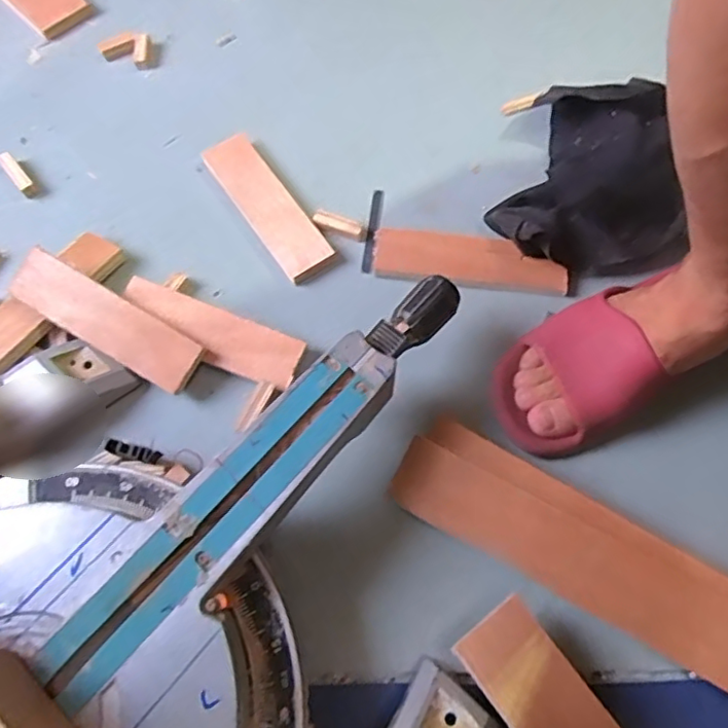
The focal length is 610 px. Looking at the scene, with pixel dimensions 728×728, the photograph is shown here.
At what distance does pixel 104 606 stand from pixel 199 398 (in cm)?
20.7

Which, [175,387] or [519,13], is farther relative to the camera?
[519,13]

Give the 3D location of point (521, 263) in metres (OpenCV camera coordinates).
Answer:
(0.157, -0.099, 0.609)

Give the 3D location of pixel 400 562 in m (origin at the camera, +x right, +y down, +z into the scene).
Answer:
(0.031, 0.168, 0.520)

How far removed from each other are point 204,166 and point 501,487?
0.456m

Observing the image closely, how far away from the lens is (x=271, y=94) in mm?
718

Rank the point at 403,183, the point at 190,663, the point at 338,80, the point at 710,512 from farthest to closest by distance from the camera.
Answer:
the point at 338,80
the point at 403,183
the point at 710,512
the point at 190,663

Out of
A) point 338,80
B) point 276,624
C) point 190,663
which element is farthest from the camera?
point 338,80

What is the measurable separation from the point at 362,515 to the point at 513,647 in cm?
16.1

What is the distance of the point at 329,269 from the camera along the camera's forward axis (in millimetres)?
619

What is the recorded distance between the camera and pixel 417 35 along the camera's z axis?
0.765m

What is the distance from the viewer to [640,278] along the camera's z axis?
1.945 ft

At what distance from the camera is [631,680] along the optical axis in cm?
47.6

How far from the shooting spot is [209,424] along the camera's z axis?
0.561 metres

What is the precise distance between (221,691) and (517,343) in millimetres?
370

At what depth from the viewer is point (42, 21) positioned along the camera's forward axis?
2.424 ft

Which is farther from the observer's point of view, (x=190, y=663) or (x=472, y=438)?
(x=472, y=438)

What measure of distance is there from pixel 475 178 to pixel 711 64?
422mm

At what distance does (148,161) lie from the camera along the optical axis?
2.228ft

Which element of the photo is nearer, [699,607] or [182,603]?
[182,603]

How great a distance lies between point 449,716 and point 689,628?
192mm

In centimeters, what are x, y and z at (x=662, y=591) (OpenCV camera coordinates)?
(22.7, 17.3, 46.7)

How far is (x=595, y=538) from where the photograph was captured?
1.569 ft
